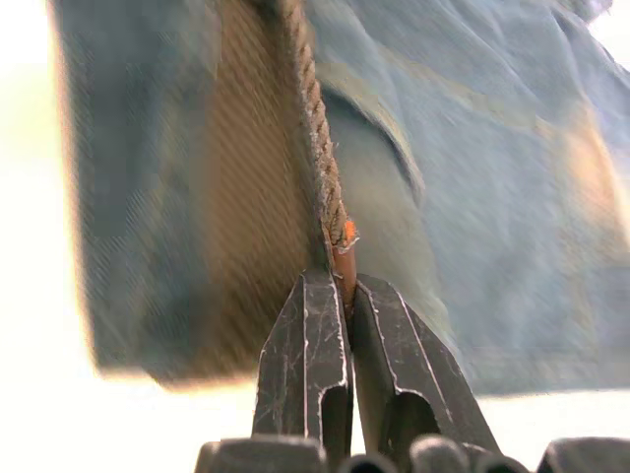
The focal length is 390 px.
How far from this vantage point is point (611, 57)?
341mm

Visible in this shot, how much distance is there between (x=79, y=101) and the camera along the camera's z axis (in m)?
0.117

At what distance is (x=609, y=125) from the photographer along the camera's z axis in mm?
303

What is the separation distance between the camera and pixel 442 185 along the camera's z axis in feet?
0.633

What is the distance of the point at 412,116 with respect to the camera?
0.192 meters

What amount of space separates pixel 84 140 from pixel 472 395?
4.79 inches

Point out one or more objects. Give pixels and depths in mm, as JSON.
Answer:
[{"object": "braided belt", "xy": [320, 159], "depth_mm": 100}]

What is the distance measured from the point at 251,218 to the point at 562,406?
20.3 cm

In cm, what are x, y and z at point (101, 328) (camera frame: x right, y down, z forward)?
(-5.9, 2.5, 10.6)

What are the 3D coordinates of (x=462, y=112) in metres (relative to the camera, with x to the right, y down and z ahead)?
(0.080, -0.069, 0.213)

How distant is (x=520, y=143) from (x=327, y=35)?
0.140 m

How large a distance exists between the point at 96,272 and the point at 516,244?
0.200m

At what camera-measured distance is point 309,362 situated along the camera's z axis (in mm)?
62

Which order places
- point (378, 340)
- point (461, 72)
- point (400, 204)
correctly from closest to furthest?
point (378, 340) < point (400, 204) < point (461, 72)

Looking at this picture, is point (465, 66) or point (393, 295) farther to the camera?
point (465, 66)

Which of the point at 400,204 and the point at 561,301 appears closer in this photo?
the point at 400,204

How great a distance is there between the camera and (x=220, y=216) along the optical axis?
4.43 inches

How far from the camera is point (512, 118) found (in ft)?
0.770
